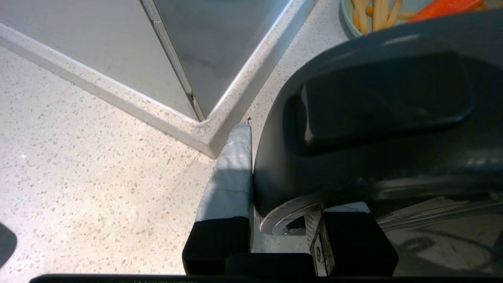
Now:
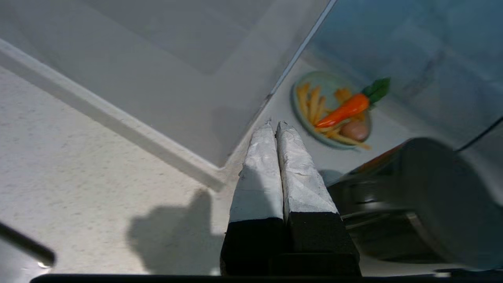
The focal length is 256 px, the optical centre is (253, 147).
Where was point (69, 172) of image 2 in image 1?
[41, 146]
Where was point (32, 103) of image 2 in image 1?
[19, 76]
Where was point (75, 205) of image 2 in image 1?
[42, 182]
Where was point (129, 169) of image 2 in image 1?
[104, 137]
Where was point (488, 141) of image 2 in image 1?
out of view
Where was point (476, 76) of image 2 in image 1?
out of view
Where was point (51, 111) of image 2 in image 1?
[34, 81]
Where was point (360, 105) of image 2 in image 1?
out of view
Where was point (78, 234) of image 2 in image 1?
[40, 216]
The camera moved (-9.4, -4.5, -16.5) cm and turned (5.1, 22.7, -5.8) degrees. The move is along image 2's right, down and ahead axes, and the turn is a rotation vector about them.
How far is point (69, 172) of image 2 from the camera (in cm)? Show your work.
Same point in image 1: (41, 146)
Lens distortion: small
Corrected for the turn = (41, 146) rotated by (-5.1, -22.7, 5.8) degrees = (-234, 133)
Parallax in x = -234 - 69 = -303 px
Pixels from centre = -234 - 253 = -487 px
Depth = (focal length * move right - pixels from centre * move ahead) / parallax = (256 * (-9.4) - (-487) * (-16.5)) / (-303) = (-2406.4 - 8035.5) / (-303) = -10441.9 / (-303) = 34.5 cm
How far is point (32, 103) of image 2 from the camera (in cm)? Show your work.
Same point in image 1: (19, 76)
Lens distortion: small
Corrected for the turn = (19, 76) rotated by (-5.1, -22.7, 5.8) degrees = (-261, 13)
Parallax in x = -261 - 32 = -293 px
Pixels from centre = -261 - 253 = -514 px
Depth = (focal length * move right - pixels from centre * move ahead) / parallax = (256 * (-9.4) - (-514) * (-16.5)) / (-293) = (-2406.4 - 8481) / (-293) = -10887.4 / (-293) = 37.2 cm
